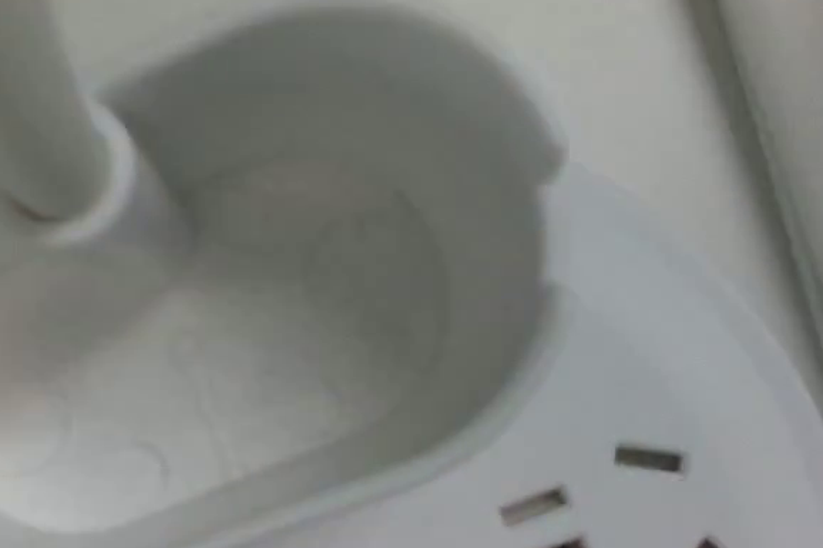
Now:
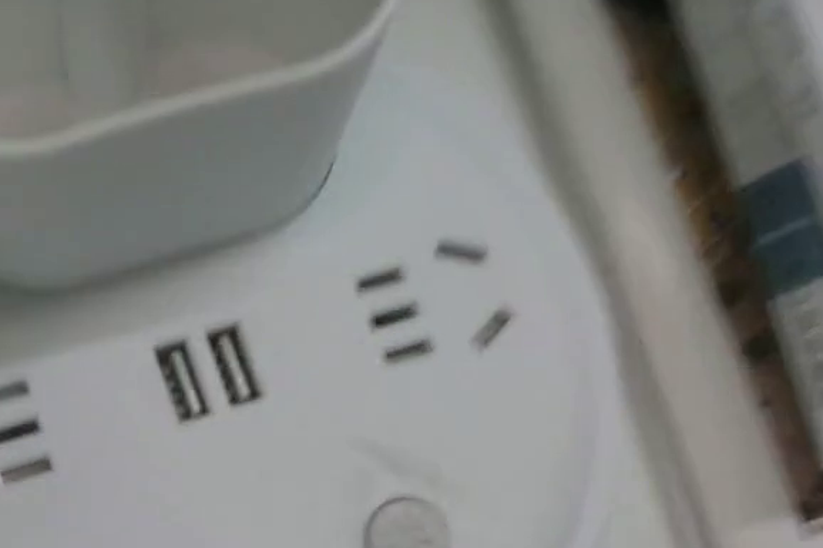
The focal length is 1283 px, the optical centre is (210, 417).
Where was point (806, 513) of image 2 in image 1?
out of view
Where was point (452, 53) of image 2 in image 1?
[627, 67]
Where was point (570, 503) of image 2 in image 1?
out of view
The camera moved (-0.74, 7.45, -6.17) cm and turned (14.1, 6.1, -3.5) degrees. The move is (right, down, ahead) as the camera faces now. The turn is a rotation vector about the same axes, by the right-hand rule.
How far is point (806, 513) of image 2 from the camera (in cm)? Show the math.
In image 1: out of view, so can't triangulate
Depth ≈ 24.4 cm
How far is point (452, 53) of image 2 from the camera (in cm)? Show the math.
In image 1: (627, 67)
Lens distortion: small
Corrected for the turn = (627, 67) rotated by (-14.1, -6.1, 3.5) degrees = (479, 416)
Shift in y = 416 - 53 = 363 px
Pixels from centre = 416 - 417 = -1 px
Depth = (focal length * move down - pixels from centre * move ahead) / shift = (1283 * 7.45 - (-1) * (-6.17)) / 363 = (9558.35 - 6.17) / 363 = 9552.18 / 363 = 26.3 cm
